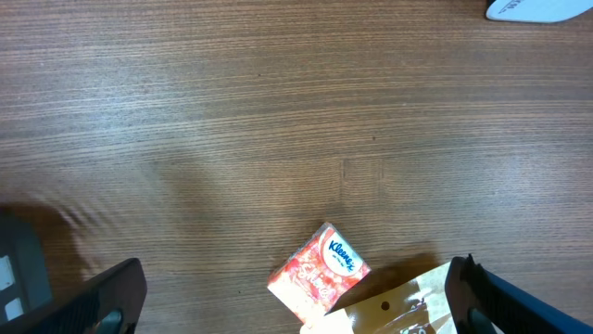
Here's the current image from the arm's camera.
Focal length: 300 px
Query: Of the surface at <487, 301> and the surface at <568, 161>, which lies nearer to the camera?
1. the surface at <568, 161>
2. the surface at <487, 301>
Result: 2.
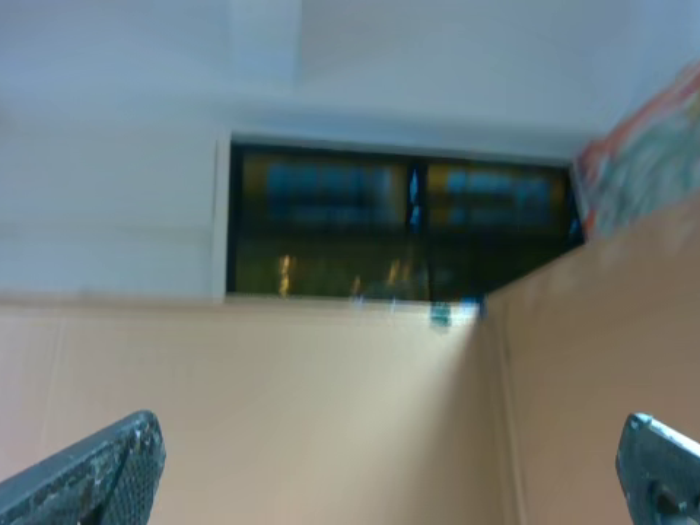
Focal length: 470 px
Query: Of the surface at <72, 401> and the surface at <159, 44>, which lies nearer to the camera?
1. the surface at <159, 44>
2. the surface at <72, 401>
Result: 2.
